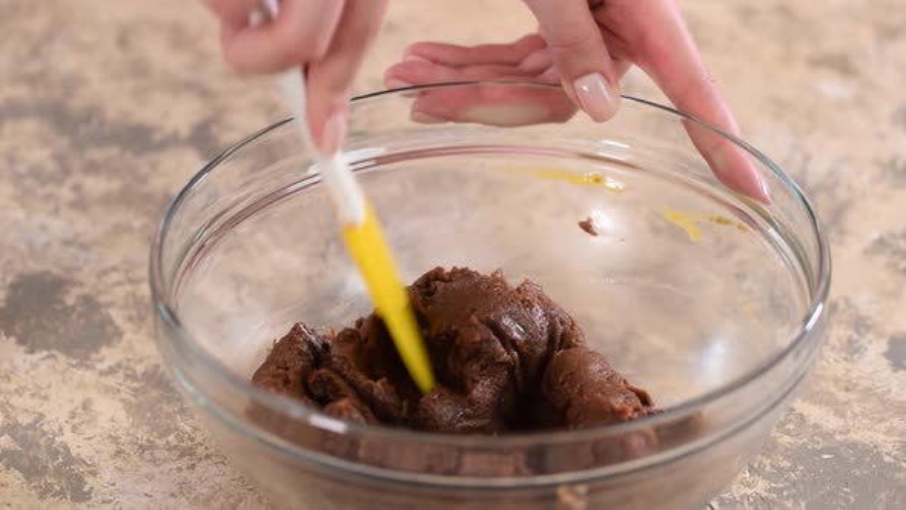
Need the chocolate dough at (x=467, y=361)'s length. Use a full sentence. The span of the chocolate dough at (x=467, y=361) along its longest direction is 138 millimeters.
how far away is the yellow silicone blade at (x=389, y=295) from the chocolate dough at (x=467, y=361)
Use a full sentence. The Euclidean distance from the chocolate dough at (x=467, y=361) to the yellow silicone blade at (x=389, y=295) measures 38 millimeters.
Need depth of the yellow silicone blade at (x=389, y=295) from the camera. Use a full sentence. The z-distance from the camera to the yellow silicone blade at (x=389, y=295) is 660 millimeters.
ok so the chocolate dough at (x=467, y=361) and the bowl rim at (x=481, y=440), which one is further away from the camera in this shot
Use a full sentence. Checking the chocolate dough at (x=467, y=361) against the bowl rim at (x=481, y=440), the farther from the camera turns out to be the chocolate dough.
how long the bowl rim at (x=481, y=440) is? Use a full sentence. The object referred to as the bowl rim at (x=481, y=440) is roughly 214 millimeters long.
